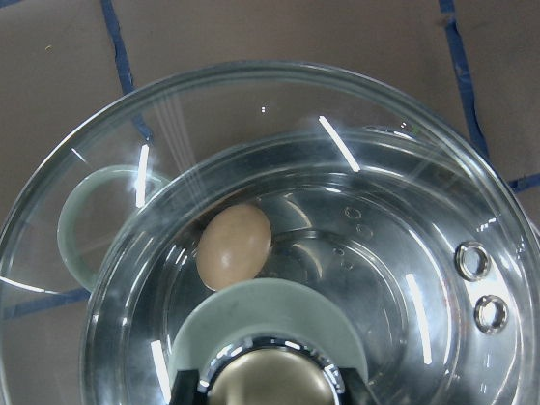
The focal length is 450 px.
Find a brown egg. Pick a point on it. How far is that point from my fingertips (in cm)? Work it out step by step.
Where the fingertips would meet: at (266, 397), depth ≈ 16.0 cm
Brown egg: at (236, 241), depth ≈ 26.8 cm
Ahead = object depth - fingertip depth = 26.8 - 16.0 = 10.8 cm
Right of the fingertips ≈ -1.1 cm
Down from the fingertips ≈ -5.3 cm
Straight-line distance = sqrt(ahead^2 + right^2 + down^2) = sqrt(10.8^2 + (-1.1)^2 + (-5.3)^2) = 12.1 cm
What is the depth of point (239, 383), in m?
0.14
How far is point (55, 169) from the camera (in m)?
0.20
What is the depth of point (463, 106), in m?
0.33
